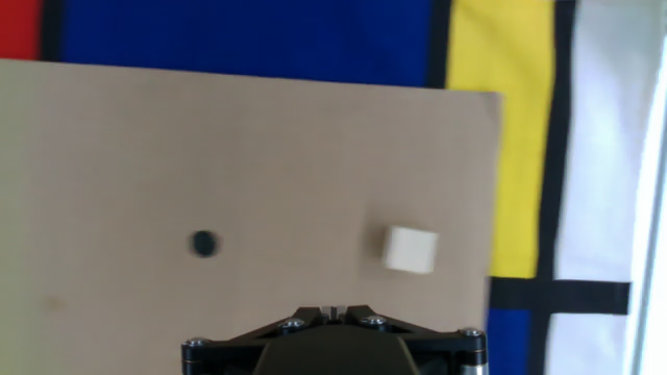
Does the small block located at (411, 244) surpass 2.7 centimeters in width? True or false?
True.
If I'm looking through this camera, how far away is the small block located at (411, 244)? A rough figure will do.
36 centimeters.
